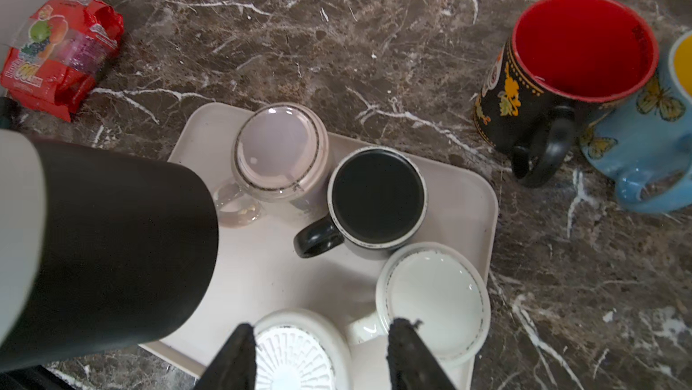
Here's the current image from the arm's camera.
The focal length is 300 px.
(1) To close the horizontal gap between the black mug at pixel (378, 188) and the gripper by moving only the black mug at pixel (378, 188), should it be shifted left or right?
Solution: Left
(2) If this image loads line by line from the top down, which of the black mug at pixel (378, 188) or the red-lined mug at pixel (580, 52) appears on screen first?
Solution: The red-lined mug
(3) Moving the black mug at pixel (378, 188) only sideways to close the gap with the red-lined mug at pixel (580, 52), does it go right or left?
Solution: Right
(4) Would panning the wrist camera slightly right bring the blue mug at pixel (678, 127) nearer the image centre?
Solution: Yes
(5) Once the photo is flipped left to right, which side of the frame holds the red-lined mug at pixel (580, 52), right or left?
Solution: Left
